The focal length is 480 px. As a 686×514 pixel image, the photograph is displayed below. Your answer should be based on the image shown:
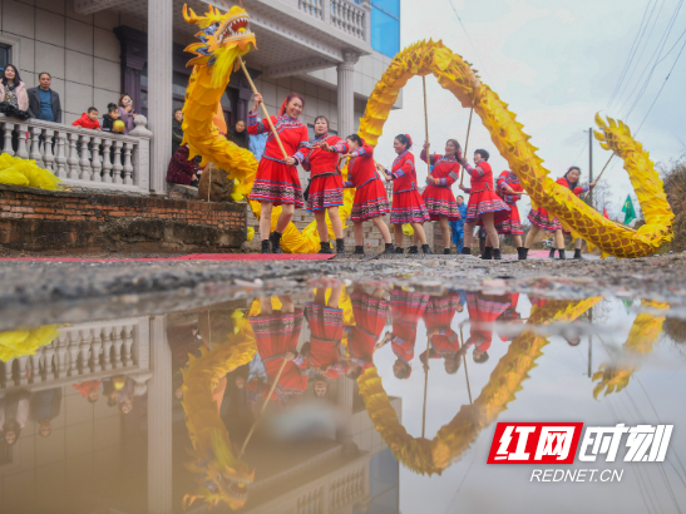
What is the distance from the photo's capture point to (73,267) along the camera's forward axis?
2602 mm

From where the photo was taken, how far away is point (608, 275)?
8.86 ft

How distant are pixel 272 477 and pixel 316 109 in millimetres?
14666

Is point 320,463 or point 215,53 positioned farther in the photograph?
point 215,53

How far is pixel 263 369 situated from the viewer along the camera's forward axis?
3.05 feet

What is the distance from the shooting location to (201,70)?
5.47 meters

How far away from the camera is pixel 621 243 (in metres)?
6.02

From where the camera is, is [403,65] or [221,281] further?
[403,65]

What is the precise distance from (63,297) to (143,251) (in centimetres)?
447

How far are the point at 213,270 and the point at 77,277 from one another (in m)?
0.68

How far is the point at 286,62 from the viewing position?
12.3 metres

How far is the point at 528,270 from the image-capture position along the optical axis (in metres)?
3.31

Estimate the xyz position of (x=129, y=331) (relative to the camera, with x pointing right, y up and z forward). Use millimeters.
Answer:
(-542, -190, 1212)

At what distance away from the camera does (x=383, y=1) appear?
14257 millimetres

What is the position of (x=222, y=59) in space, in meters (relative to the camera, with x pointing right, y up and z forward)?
(-1.35, 2.20, 5.36)

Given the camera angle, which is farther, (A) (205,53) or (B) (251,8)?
(B) (251,8)

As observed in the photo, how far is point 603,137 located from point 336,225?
411cm

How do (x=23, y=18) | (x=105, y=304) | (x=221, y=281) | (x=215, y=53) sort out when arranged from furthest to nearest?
1. (x=23, y=18)
2. (x=215, y=53)
3. (x=221, y=281)
4. (x=105, y=304)

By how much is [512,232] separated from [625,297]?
6.08m

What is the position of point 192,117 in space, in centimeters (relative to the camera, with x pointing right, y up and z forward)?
(-182, 169, 577)

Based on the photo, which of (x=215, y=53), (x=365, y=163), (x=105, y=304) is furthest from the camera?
(x=365, y=163)

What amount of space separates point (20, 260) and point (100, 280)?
284 centimetres

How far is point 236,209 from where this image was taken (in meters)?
6.64
